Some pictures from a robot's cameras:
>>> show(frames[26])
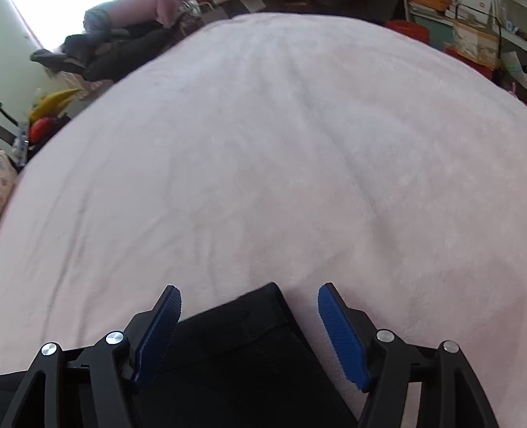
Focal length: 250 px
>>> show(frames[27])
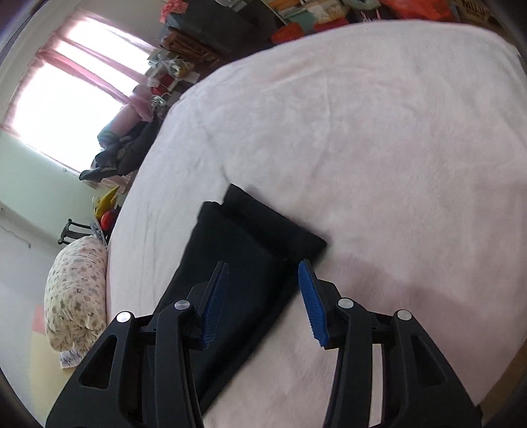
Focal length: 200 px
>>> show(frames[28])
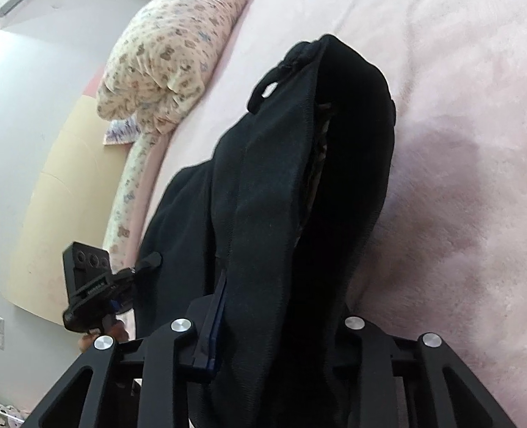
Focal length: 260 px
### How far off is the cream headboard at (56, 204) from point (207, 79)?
90.9cm

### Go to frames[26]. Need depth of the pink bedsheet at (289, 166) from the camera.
17.2cm

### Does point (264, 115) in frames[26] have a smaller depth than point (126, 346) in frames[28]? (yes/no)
no

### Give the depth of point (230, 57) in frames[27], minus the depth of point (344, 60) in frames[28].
104.8cm

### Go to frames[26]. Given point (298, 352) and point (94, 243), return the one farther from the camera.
point (94, 243)

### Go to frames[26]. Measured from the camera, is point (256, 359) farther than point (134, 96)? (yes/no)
no

